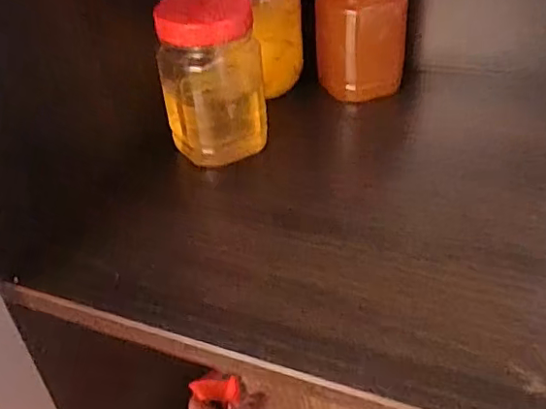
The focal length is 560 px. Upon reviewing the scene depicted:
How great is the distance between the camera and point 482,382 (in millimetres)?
262

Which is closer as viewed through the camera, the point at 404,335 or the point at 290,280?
the point at 404,335

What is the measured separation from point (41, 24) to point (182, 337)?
0.732ft

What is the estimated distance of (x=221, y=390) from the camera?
508mm

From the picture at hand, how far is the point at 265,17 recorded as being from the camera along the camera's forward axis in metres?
0.494

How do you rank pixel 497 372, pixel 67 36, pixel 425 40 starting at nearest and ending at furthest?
pixel 497 372
pixel 67 36
pixel 425 40

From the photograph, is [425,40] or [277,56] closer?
[277,56]

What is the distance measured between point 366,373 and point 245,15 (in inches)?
10.08

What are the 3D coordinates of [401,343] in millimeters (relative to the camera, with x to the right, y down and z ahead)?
(64, 70, 283)

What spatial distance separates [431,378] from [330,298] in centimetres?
7.2

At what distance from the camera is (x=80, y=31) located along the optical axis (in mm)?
389

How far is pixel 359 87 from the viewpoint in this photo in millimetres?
514

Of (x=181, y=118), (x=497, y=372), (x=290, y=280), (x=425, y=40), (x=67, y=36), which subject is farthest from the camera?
(x=425, y=40)

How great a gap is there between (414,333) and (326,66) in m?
0.302

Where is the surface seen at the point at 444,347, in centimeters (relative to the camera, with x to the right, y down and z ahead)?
(8.5, 7.1, 28.0)

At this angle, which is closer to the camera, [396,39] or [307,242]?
[307,242]

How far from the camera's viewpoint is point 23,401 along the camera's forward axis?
367 millimetres

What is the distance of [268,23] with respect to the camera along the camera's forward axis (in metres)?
0.496

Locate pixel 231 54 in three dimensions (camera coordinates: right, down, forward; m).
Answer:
(-0.030, -0.107, 0.407)

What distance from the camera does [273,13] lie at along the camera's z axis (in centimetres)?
49.4

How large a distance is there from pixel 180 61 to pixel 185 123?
1.89 inches

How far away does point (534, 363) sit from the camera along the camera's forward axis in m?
0.267

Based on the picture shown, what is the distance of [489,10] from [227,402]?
1.424ft
